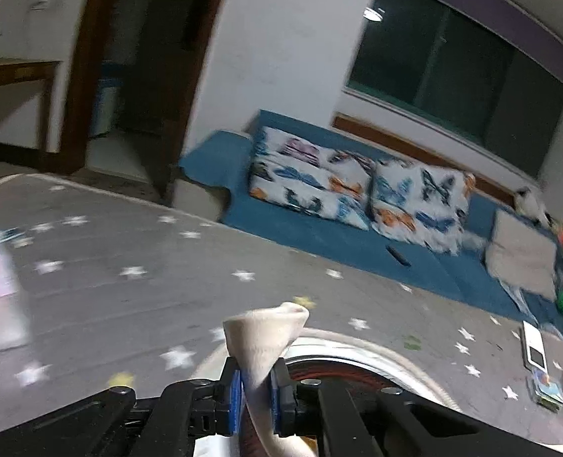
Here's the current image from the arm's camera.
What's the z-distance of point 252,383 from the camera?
0.12 m
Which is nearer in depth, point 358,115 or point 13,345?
point 13,345
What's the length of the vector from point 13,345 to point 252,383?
0.25 m
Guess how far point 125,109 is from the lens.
3.34 m
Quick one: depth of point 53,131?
2.04 m
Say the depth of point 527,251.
2.01 m
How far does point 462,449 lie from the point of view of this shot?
0.06 m
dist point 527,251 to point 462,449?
2.50 m
